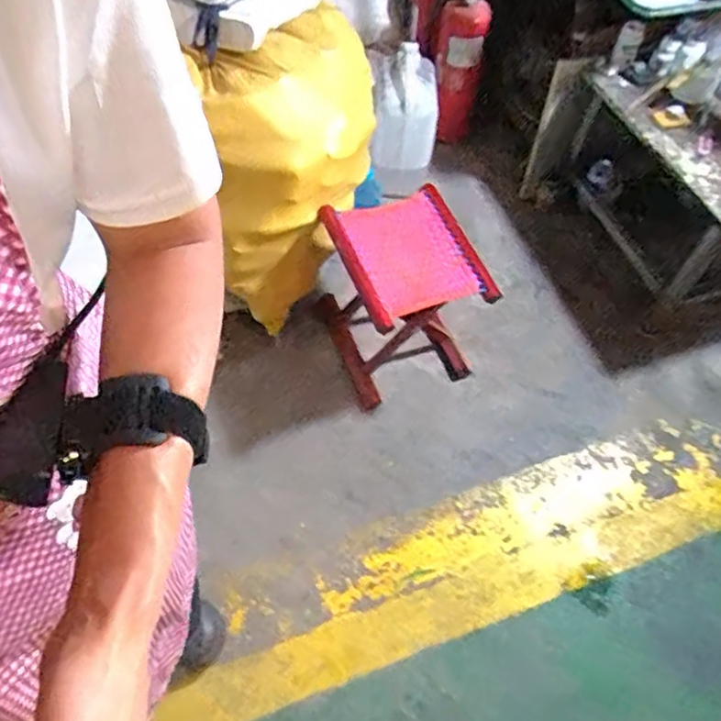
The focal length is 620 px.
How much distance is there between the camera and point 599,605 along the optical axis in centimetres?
115.1

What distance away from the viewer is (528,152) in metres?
1.579

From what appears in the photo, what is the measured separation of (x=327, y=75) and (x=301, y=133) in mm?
148

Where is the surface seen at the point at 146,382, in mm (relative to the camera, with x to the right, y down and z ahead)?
(-104, 11, 302)

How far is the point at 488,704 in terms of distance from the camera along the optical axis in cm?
106.4

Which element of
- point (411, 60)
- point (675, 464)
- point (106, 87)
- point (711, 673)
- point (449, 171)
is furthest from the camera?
point (449, 171)

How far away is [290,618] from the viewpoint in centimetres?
113.6

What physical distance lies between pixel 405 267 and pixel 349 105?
0.352 m

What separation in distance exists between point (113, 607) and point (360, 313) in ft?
3.935

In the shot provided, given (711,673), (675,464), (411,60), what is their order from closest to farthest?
1. (711,673)
2. (675,464)
3. (411,60)

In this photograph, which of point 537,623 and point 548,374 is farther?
point 548,374

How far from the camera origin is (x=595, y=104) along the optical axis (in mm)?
1355

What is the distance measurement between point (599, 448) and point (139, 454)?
1201 mm

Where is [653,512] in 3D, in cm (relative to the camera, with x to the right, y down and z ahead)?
(58.8, 30.4, 124.6)

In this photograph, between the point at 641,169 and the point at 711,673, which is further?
the point at 641,169

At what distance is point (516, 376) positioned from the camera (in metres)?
1.384

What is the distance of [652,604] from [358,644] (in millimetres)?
549

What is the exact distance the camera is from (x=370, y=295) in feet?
3.689

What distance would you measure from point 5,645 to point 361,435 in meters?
0.982

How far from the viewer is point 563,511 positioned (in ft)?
4.079

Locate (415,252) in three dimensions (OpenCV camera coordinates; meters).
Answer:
(0.108, -0.213, 1.230)

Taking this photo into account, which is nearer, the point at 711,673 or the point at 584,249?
the point at 711,673

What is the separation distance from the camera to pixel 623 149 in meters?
1.380
